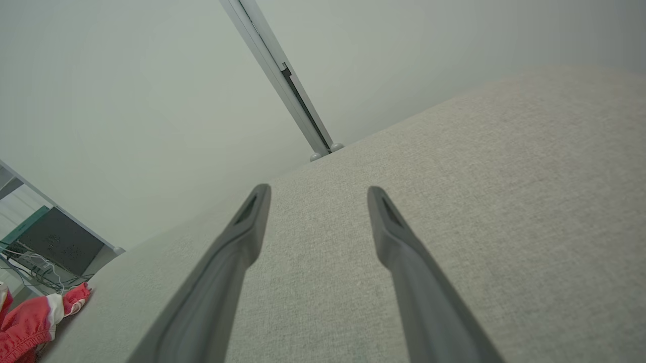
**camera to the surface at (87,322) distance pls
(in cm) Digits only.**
38.1

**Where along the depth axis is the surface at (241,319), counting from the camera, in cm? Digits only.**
23.1

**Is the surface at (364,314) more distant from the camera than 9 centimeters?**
Yes

